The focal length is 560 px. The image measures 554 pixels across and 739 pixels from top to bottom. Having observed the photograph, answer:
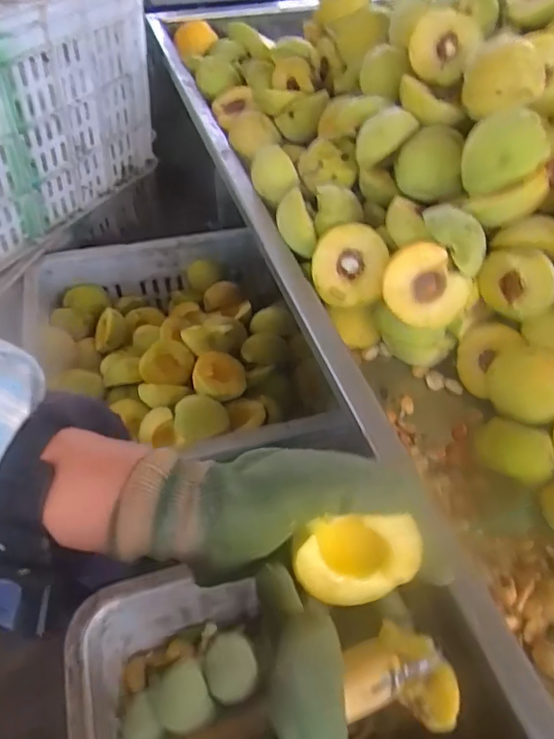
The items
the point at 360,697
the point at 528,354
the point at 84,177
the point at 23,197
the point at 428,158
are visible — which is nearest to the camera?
the point at 360,697

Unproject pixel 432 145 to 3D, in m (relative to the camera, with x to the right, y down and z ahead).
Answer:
(0.126, -0.181, 0.451)

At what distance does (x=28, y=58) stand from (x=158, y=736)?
0.671m

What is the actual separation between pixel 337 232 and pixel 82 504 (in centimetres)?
28.3

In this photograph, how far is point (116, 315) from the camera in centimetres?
69.9

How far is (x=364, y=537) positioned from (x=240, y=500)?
0.070 meters

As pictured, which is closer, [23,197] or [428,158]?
[428,158]

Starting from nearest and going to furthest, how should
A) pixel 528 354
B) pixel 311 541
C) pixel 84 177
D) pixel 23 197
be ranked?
1. pixel 311 541
2. pixel 528 354
3. pixel 23 197
4. pixel 84 177

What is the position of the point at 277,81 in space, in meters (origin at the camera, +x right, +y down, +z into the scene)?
(0.001, -0.315, 0.610)

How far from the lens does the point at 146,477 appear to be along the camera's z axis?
266mm

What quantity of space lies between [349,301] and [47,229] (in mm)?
495

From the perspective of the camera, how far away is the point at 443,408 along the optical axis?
0.435 meters

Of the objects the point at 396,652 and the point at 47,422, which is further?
the point at 47,422

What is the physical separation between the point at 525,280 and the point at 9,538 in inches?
14.20

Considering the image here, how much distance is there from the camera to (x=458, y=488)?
383 mm

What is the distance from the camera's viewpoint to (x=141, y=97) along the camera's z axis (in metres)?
0.796

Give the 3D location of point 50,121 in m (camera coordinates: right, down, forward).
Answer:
(-0.274, -0.301, 0.675)

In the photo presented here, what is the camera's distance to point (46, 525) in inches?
10.63

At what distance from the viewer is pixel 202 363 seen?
607 mm

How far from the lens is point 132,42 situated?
743 mm

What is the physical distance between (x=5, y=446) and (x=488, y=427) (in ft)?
1.031

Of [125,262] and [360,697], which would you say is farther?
[125,262]

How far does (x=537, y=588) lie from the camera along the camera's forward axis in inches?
13.09
